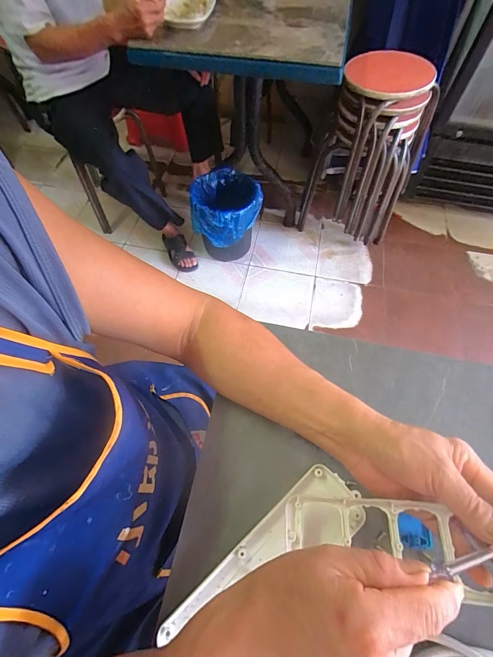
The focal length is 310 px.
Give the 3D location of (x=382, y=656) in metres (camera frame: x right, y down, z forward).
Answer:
(0.070, 0.169, 0.160)

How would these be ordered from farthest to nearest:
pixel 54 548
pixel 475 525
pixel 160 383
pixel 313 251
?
1. pixel 313 251
2. pixel 160 383
3. pixel 54 548
4. pixel 475 525

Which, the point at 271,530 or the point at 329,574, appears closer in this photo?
the point at 329,574

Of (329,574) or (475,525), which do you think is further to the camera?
(475,525)

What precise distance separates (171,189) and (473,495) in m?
1.695

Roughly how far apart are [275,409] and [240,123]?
1.286 metres

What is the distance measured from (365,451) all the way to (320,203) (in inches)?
63.37

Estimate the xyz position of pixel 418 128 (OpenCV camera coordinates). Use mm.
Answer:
(590, -688, 1073)

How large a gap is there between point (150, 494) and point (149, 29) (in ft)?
3.503

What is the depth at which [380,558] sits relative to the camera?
200 millimetres

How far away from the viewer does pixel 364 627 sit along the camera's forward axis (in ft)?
0.536

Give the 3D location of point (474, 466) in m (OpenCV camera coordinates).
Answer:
(0.187, 0.113, 0.256)

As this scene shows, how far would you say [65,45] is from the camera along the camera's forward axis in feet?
2.786

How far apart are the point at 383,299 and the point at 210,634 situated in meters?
1.301

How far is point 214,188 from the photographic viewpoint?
128.9 cm

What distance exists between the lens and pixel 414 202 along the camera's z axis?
154.1cm

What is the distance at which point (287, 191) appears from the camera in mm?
1388

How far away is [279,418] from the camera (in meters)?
0.317

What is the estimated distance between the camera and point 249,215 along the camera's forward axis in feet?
3.922

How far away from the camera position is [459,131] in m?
1.242

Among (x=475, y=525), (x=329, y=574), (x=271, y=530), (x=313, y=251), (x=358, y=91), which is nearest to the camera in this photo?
(x=329, y=574)

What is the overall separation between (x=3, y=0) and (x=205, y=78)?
2.030ft

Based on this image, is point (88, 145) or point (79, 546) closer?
point (79, 546)
